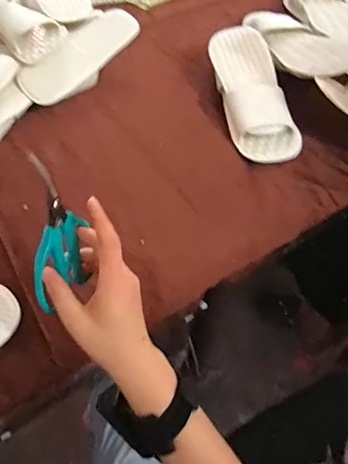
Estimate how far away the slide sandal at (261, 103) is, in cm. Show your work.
Opposite edges: (225, 29), (276, 163)
Real size parallel to the image plane ≈ 26.5 cm
Size in pixels = √((276 − 225)² + (163 − 29)²) = 143 px
Focal length ≈ 400 px
Depth = focal length × real size ÷ size in pixels = 400 × 26.5 ÷ 143 = 74.1 cm
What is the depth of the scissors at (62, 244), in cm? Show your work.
Opposite edges: (38, 159), (46, 314)
Real size parallel to the image plane ≈ 14.4 cm
Size in pixels = √((46 − 38)² + (314 − 159)²) = 155 px
Depth = focal length × real size ÷ size in pixels = 400 × 14.4 ÷ 155 = 37.2 cm
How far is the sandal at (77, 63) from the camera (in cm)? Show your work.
Opposite edges: (27, 97), (133, 17)
Real size parallel to the image plane ≈ 26.0 cm
Size in pixels = √((133 − 27)² + (97 − 17)²) = 133 px
Depth = focal length × real size ÷ size in pixels = 400 × 26.0 ÷ 133 = 78.2 cm
